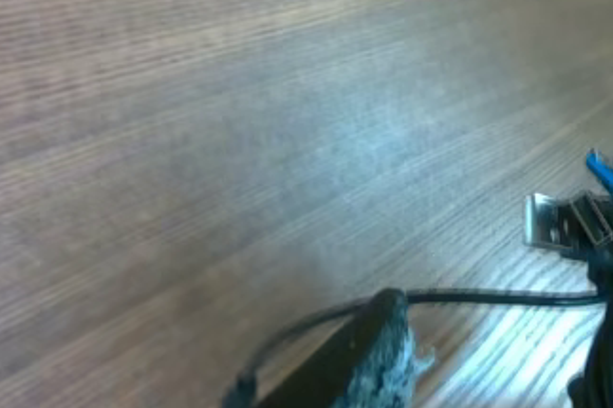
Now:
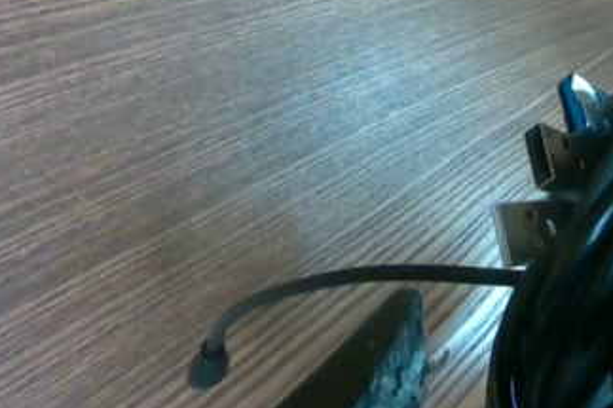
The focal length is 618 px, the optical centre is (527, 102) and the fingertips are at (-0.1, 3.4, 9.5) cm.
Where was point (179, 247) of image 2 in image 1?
[218, 284]
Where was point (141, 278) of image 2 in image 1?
[186, 311]
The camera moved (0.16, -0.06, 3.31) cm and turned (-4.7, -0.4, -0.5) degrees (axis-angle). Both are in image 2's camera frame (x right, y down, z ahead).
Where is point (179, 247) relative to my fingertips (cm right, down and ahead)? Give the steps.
Same point in image 1: (218, 284)
Lens distortion: small
Corrected for the turn = (218, 284) rotated by (4.7, 0.4, 0.5) degrees = (228, 227)
Parallax in x = 228 - 179 = 49 px
Pixels from centre = 228 - 527 = -299 px
Depth = (focal length × move right - pixels from centre × move ahead) / parallax = (618 × 0.16 - (-299) × 3.31) / 49 = (98.88 - (-989.69)) / 49 = 1088.57 / 49 = 22.2 cm
Right of the camera = (x - centre x) × depth / focal length = (179 - 527) × 22.2 / 618 = -12.5 cm
Down from the camera = (y - centre y) × depth / focal length = (247 - 102) × 22.2 / 618 = 5.2 cm
Offset = (right, down, depth) - fingertips = (-12.5, 5.2, 22.2) - (-0.1, 3.4, 9.5) = (-12.4, 1.8, 12.7) cm
Between the fingers? no
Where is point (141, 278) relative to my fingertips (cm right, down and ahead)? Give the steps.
Same point in image 1: (186, 311)
Lens distortion: small
Corrected for the turn = (186, 311) rotated by (4.7, 0.4, 0.5) degrees = (198, 252)
Parallax in x = 198 - 141 = 57 px
Pixels from centre = 198 - 527 = -329 px
Depth = (focal length × move right - pixels from centre × move ahead) / parallax = (618 × 0.16 - (-329) × 3.31) / 57 = (98.88 - (-1088.99)) / 57 = 1187.87 / 57 = 20.8 cm
Right of the camera ≈ -13.1 cm
Down from the camera ≈ 6.0 cm
Offset = (right, down, depth) - fingertips = (-13.1, 6.0, 20.8) - (-0.1, 3.4, 9.5) = (-13.0, 2.6, 11.3) cm
Between the fingers? no
